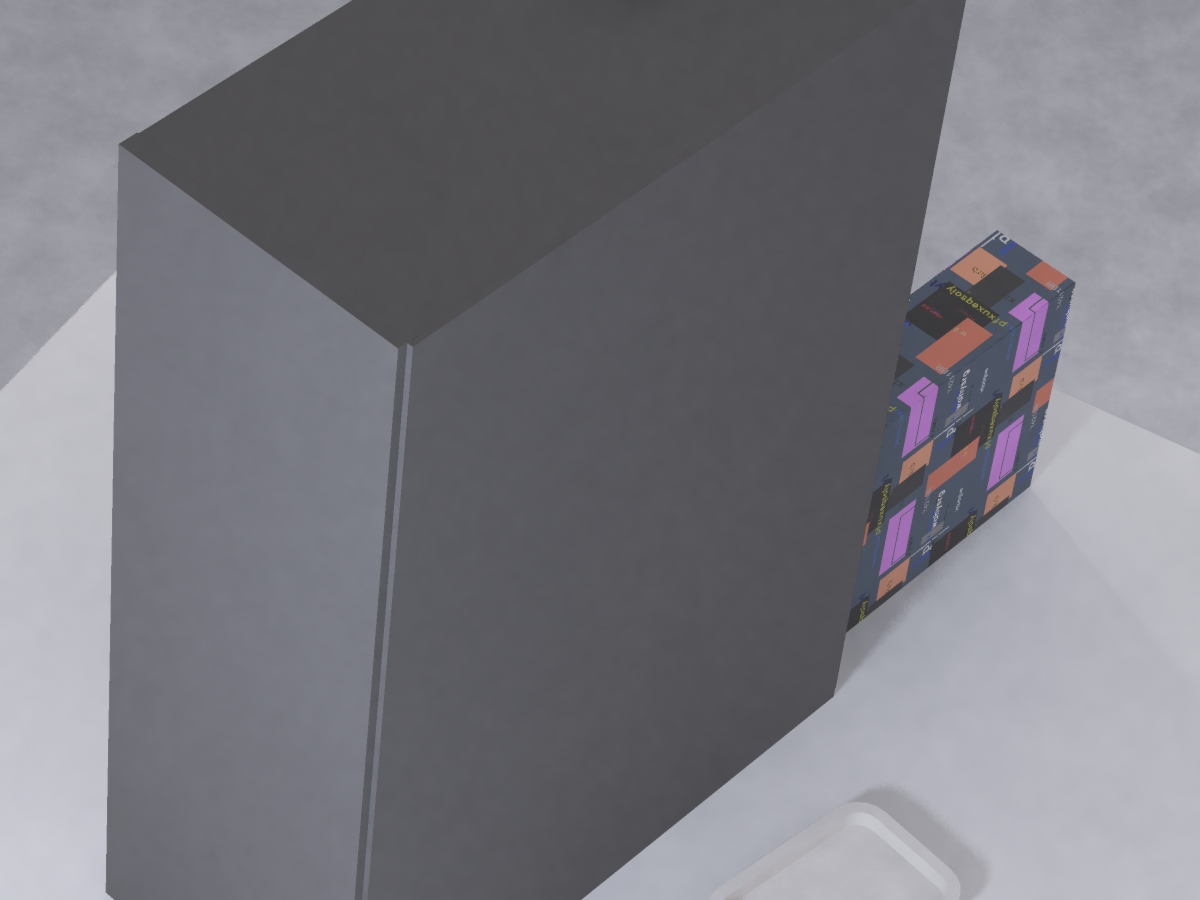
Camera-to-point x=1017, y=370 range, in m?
Approx. 2.72 m.
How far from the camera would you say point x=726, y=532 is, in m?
Approx. 2.46 m.
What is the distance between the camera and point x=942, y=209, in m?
Approx. 3.96 m.
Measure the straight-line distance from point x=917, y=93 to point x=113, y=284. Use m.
Approx. 0.72 m.
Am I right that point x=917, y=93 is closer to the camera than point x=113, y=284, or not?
Yep.
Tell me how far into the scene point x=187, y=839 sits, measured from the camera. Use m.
Approx. 2.46 m.
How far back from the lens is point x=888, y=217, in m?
Approx. 2.40 m.
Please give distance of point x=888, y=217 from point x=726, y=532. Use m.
Approx. 0.19 m.
